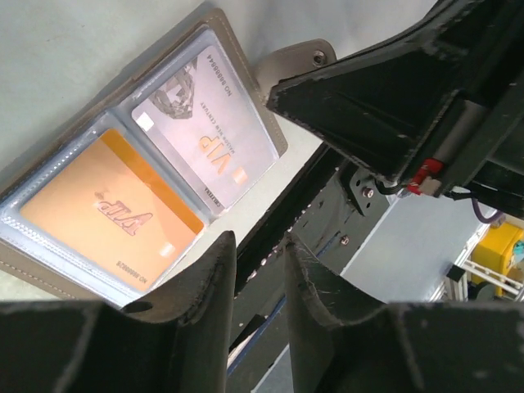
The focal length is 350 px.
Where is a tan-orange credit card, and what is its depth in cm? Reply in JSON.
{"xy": [107, 206], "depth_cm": 17.2}
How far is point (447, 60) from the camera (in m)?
0.14
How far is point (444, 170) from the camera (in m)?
0.16
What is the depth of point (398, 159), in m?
0.17
